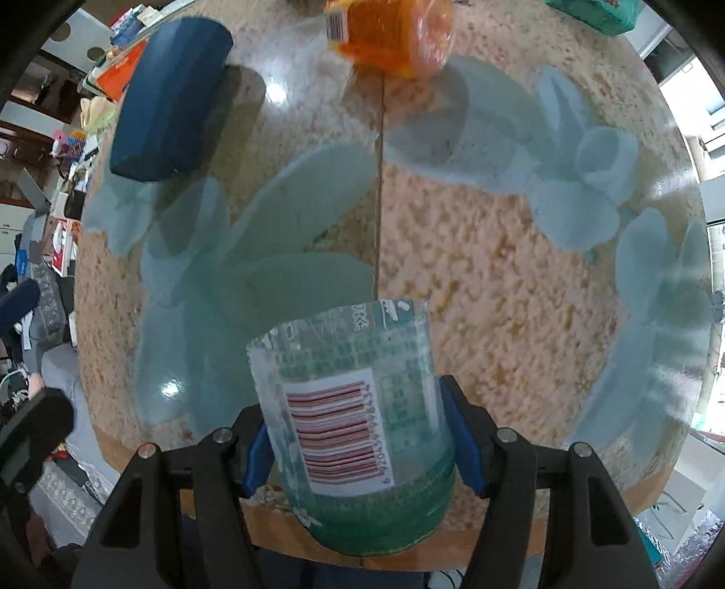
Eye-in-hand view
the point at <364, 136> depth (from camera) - 13.2 cm
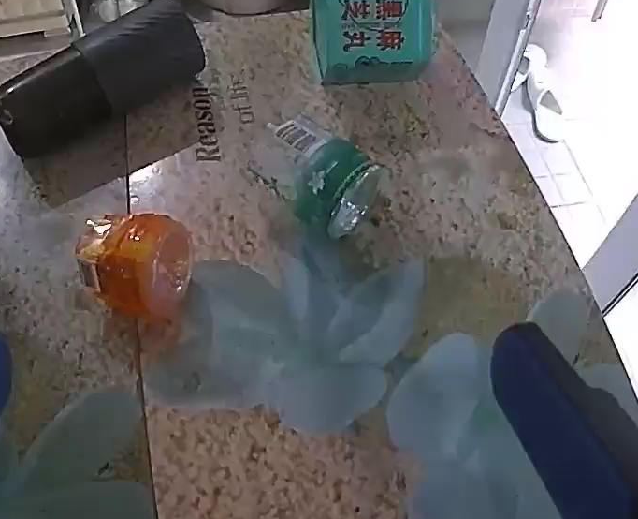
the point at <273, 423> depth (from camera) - 34.9 cm
